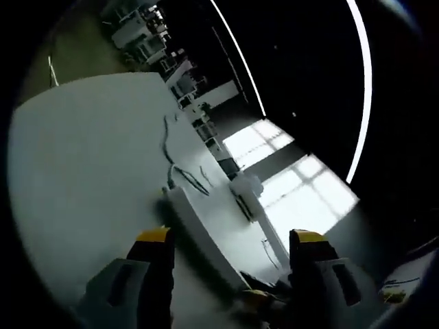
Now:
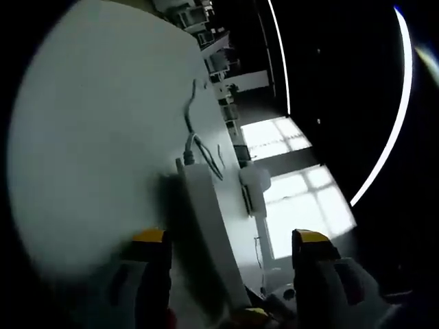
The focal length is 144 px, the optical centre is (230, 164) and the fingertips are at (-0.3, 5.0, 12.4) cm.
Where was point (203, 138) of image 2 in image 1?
[183, 165]
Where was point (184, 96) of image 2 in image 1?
[158, 134]
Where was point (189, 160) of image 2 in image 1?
[173, 186]
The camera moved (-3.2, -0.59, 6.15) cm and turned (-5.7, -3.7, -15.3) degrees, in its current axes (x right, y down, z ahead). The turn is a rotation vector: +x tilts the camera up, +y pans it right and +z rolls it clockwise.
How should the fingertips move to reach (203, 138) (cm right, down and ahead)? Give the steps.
Same point in image 1: (183, 165)
Lens distortion: small
Corrected for the turn = (183, 165) rotated by (5.7, 3.7, 15.3) degrees = (196, 140)
Parallax in x = 196 - 203 = -7 px, too small to triangulate
Estimated depth ~ 34.2 cm
Right of the camera = (x - centre x) * depth / focal length = (203 - 230) * 34.2 / 144 = -6.4 cm
Down from the camera = (y - centre y) * depth / focal length = (138 - 164) * 34.2 / 144 = -6.2 cm
From the fingertips = (right, down, depth) - fingertips = (-6.4, -6.2, 34.2) - (-0.3, 5.0, 12.4) = (-6.1, -11.2, 21.8) cm
Between the fingers? no
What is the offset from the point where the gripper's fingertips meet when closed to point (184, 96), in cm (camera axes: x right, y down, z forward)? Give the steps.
Same point in image 1: (158, 134)
Lens distortion: too large to triangulate
Estimated depth ~ 26.2 cm
Right of the camera ~ -9.4 cm
Down from the camera ~ -13.8 cm
From the fingertips = (right, down, depth) - fingertips = (-9.4, -13.8, 26.2) - (-0.3, 5.0, 12.4) = (-9.1, -18.8, 13.8) cm
Between the fingers? no
